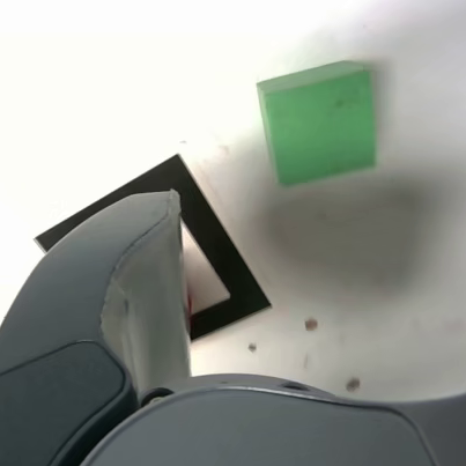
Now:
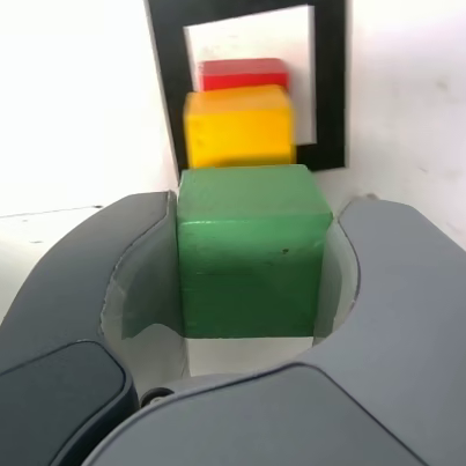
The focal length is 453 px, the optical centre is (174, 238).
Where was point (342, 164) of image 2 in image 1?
[268, 304]
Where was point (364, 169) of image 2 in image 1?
[291, 302]
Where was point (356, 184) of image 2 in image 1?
[291, 316]
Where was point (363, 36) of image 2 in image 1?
[226, 205]
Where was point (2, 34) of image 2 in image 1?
out of view
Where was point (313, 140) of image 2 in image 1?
[230, 295]
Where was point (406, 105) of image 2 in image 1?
[298, 242]
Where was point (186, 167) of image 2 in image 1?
hidden
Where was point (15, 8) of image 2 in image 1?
out of view
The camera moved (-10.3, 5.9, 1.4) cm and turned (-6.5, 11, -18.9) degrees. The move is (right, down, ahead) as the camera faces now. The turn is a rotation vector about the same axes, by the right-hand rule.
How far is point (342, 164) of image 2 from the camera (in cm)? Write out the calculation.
Same point in image 1: (268, 304)
Lens distortion: small
Without the rotation = (268, 304) rotated by (6.5, -11, 18.9) degrees = (163, 264)
Parallax in x = 163 - 342 = -179 px
Pixels from centre = 163 - 174 = -11 px
Depth = (focal length · move right - pixels from centre · move ahead) / parallax = (453 · (-10.3) - (-11) · 1.4) / (-179) = (-4665.9 - (-15.4)) / (-179) = -4650.5 / (-179) = 26.0 cm
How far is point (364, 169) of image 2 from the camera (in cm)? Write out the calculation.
Same point in image 1: (291, 302)
Lens distortion: small
Without the rotation = (291, 302) rotated by (6.5, -11, 18.9) degrees = (185, 269)
Parallax in x = 185 - 364 = -179 px
Pixels from centre = 185 - 174 = 11 px
Depth = (focal length · move right - pixels from centre · move ahead) / parallax = (453 · (-10.3) - 11 · 1.4) / (-179) = (-4665.9 - 15.4) / (-179) = -4681.3 / (-179) = 26.2 cm
